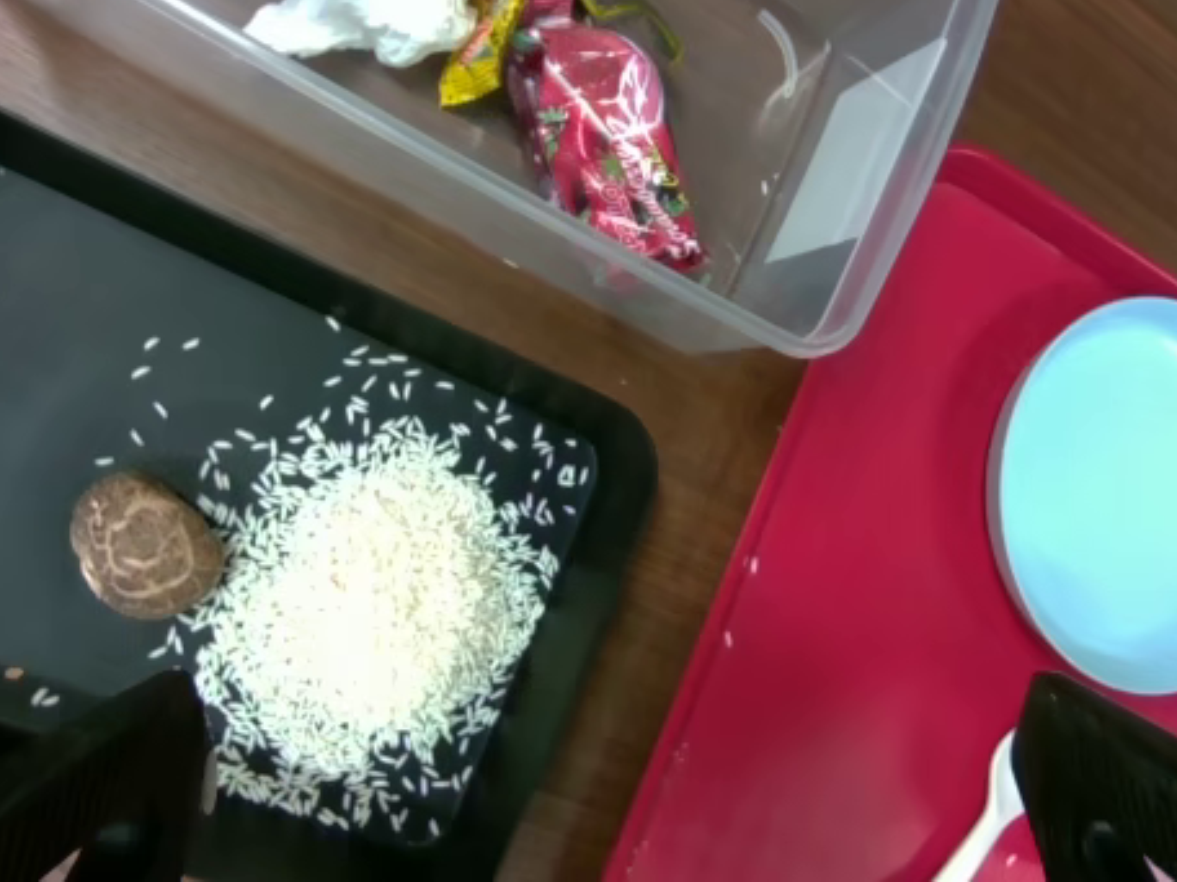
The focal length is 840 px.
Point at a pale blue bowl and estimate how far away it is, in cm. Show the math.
Pixel: (1147, 452)
Edge pixels: (1136, 692), (1155, 301)
Size in pixels = √((1155 − 1136)² + (692 − 301)²) = 391 px
Actual size ≈ 18.4 cm
Depth = focal length × actual size ÷ size in pixels = 840 × 18.4 ÷ 391 = 39.5 cm
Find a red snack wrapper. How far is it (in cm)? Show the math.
Pixel: (584, 83)
Edge pixels: (529, 152), (665, 119)
Size in pixels = √((665 − 529)² + (152 − 119)²) = 140 px
Actual size ≈ 5.1 cm
Depth = focal length × actual size ÷ size in pixels = 840 × 5.1 ÷ 140 = 30.6 cm
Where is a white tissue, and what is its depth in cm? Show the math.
Pixel: (378, 3)
Edge pixels: (259, 10), (473, 10)
Size in pixels = 473 − 259 = 214 px
Actual size ≈ 7.3 cm
Depth = focal length × actual size ÷ size in pixels = 840 × 7.3 ÷ 214 = 28.7 cm
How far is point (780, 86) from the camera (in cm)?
36.2
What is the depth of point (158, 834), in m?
0.086
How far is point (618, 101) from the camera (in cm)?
30.1
